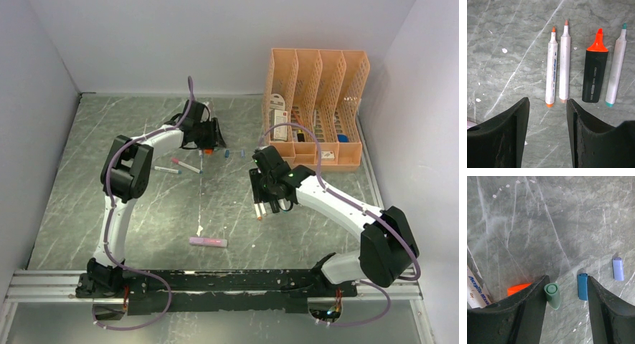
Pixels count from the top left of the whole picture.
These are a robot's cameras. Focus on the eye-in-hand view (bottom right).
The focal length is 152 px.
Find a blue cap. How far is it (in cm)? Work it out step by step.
Location: (582, 286)
Edges: (582, 300), (582, 273)
Size in pixels = 300 - 273 = 27 px
Real size ~ 3.2 cm
Distance = focal length * real size / size in pixels = 152 * 3.2 / 27 = 18.0 cm
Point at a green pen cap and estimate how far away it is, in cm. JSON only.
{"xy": [552, 295], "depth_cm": 12.6}
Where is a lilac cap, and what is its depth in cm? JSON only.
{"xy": [618, 269], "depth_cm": 19.7}
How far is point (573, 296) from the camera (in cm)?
17.7
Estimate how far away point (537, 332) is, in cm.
10.9
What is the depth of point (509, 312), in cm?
6.2
